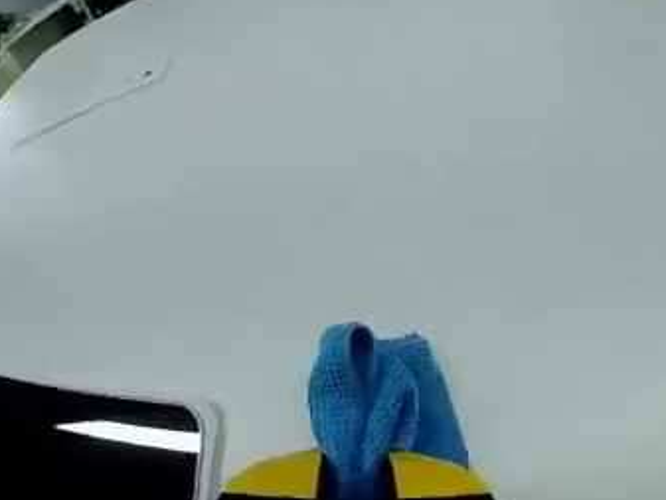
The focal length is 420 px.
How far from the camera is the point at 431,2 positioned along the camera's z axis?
35.7cm

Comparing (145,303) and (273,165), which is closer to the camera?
(145,303)

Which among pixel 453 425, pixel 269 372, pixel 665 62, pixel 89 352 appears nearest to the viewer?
pixel 453 425

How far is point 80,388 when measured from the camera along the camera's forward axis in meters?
0.19

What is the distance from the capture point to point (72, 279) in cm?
24.5

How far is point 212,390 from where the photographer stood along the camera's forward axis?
0.573 ft

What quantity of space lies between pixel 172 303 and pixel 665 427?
0.24m

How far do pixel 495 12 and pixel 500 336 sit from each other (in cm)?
31.6

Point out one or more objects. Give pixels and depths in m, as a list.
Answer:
- blue cloth (378, 396): 0.110 m

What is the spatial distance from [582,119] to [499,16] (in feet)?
0.54

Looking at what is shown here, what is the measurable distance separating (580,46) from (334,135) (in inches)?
8.70

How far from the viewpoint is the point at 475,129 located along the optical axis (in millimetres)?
231

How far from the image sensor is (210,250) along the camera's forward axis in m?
0.23

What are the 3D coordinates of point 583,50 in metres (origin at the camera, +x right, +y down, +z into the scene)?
(0.200, -0.163, 0.262)

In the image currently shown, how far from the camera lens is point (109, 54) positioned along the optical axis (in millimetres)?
548

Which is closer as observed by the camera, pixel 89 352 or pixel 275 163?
pixel 89 352

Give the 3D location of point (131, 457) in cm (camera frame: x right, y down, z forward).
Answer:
(-9.3, 9.4, 15.8)

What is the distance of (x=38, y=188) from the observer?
341mm
